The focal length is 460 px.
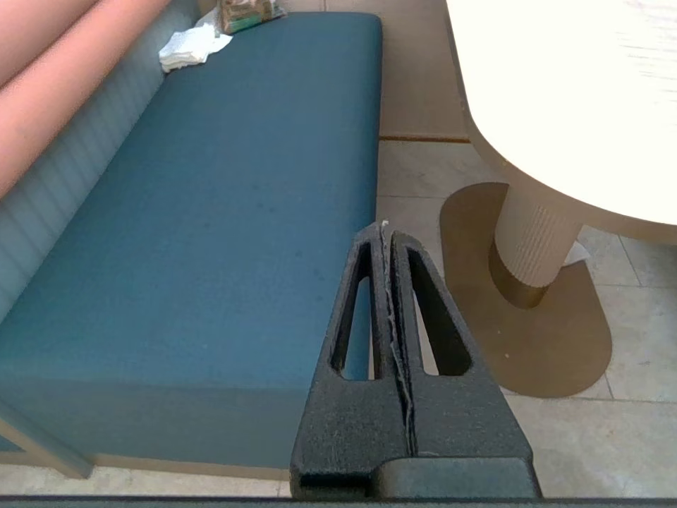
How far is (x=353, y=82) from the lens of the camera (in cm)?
102.1

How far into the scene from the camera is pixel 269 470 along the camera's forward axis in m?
0.790

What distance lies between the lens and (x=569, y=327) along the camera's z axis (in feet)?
3.830

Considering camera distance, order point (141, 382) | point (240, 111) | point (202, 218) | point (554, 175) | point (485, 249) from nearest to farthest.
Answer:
point (554, 175)
point (141, 382)
point (202, 218)
point (240, 111)
point (485, 249)

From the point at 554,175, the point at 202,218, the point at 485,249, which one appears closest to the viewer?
the point at 554,175

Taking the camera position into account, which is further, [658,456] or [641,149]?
[658,456]

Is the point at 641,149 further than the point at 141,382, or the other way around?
the point at 141,382

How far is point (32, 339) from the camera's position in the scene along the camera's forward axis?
0.582 m

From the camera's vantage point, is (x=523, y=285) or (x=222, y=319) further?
(x=523, y=285)

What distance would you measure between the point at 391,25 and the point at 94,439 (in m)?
1.333

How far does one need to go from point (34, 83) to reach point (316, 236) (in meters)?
0.423

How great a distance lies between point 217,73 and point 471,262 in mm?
828

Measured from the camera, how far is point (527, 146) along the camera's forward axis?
1.284 feet

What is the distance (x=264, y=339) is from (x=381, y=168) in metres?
1.137

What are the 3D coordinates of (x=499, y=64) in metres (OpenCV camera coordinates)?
(0.171, -0.201, 0.491)

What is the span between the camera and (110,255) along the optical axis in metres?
0.680

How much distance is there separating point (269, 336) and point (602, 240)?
1203 millimetres

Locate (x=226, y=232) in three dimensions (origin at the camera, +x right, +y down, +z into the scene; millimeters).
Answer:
(-172, -33, 709)

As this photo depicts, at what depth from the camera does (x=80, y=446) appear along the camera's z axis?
76.4cm

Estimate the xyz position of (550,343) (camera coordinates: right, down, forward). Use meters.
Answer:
(0.526, 0.224, 1.138)

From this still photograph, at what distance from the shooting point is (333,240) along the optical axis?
69.5cm

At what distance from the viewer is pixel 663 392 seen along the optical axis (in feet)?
3.512

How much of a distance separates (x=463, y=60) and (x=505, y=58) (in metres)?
0.047
